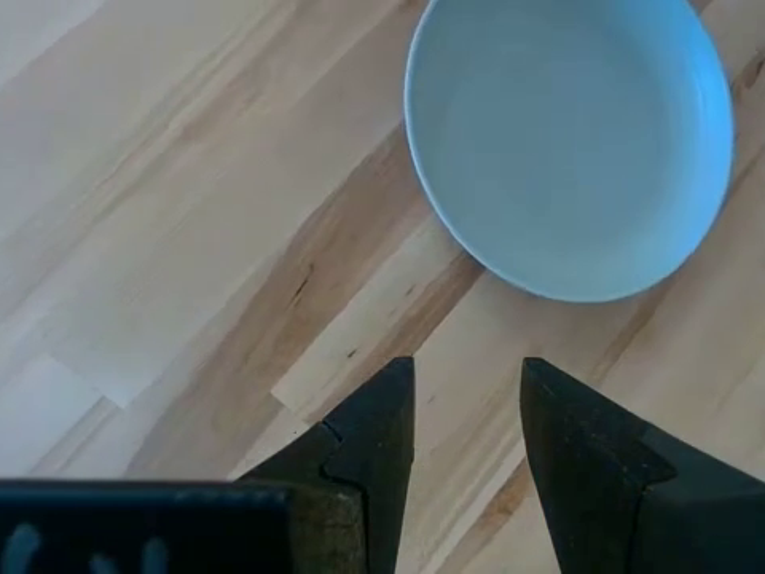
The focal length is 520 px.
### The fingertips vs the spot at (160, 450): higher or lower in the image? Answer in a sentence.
In the image, the fingertips appear higher than the spot at (160, 450).

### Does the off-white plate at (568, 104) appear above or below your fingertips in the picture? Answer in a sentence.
In the picture, the off-white plate at (568, 104) is above the fingertips.

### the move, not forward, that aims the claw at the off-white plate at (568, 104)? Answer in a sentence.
That's 7.1 centimeters right and 5.5 centimeters up.

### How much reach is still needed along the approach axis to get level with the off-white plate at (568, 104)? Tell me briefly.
22.2 centimeters from the fingertips.

